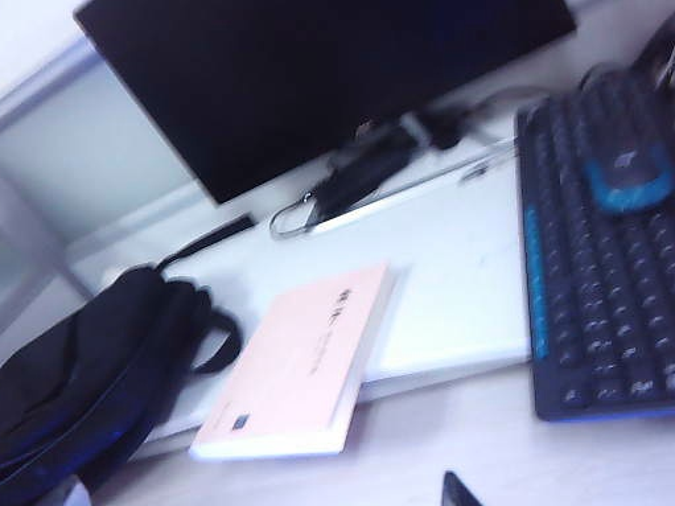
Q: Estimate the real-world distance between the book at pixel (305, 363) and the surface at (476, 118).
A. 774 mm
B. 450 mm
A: B
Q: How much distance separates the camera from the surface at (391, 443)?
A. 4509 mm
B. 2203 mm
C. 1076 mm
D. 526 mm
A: D
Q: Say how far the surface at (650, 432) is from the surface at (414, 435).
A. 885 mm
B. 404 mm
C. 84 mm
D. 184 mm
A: D
